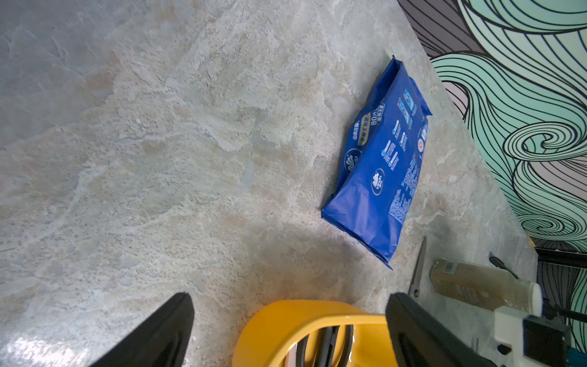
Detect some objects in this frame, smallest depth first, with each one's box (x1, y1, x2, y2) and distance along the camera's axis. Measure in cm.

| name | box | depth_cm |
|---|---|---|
| blue wet wipes package | [322, 58, 431, 267] | 22.3 |
| clear plastic bottle | [430, 258, 542, 316] | 26.2 |

